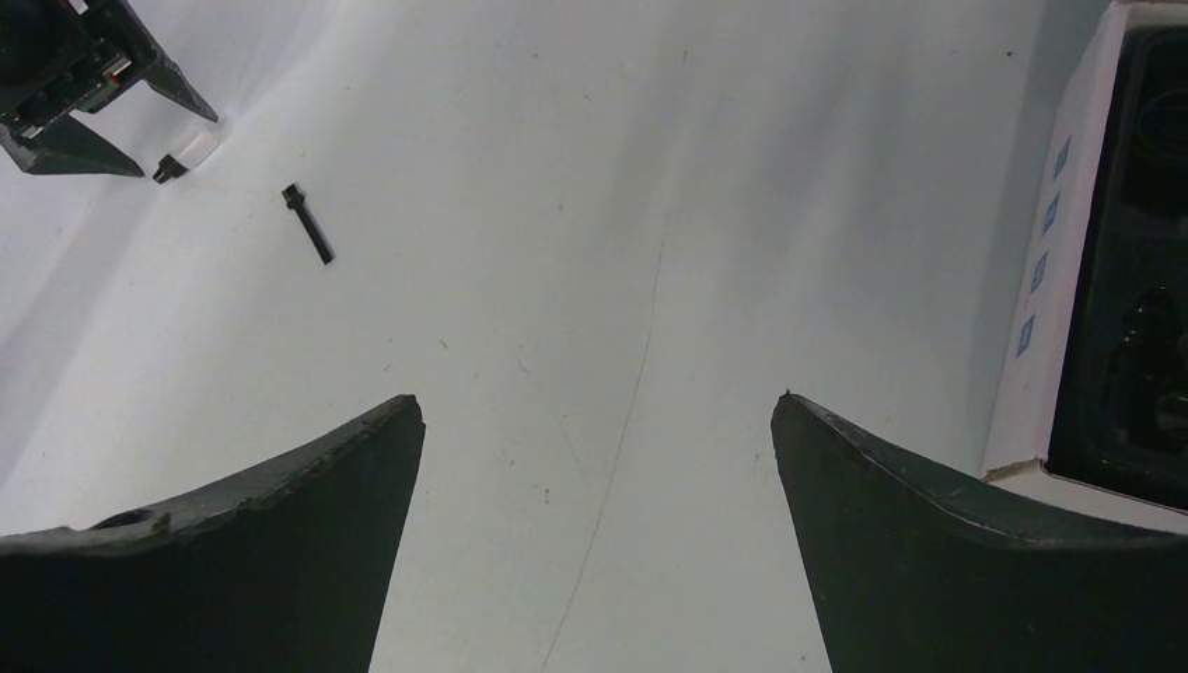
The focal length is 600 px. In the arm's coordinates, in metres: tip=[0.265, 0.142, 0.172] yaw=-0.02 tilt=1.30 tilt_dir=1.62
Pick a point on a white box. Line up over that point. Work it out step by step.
White box: at (1012, 461)
Where the gripper would land: (685, 499)
Error right in the picture: about 0.127 m
Error up in the picture: about 0.003 m
Picture right, in the arm's axes = (cos(yaw), sin(yaw)) = (cos(-0.02), sin(-0.02)) = (1.000, -0.020)
Picture up, in the arm's axes = (-sin(yaw), cos(yaw)) = (0.020, 1.000)
Move = error right * picture right + error up * picture up = 0.127 * (1.000, -0.020) + 0.003 * (0.020, 1.000) = (0.127, 0.000) m
Target = tip + move = (0.265, 0.142) + (0.127, 0.000) = (0.392, 0.142) m
Distance to move = sqrt(0.127^2 + 0.000^2) = 0.127 m
Lined up already (within 0.02 m)? 0.127 >= 0.02, so no
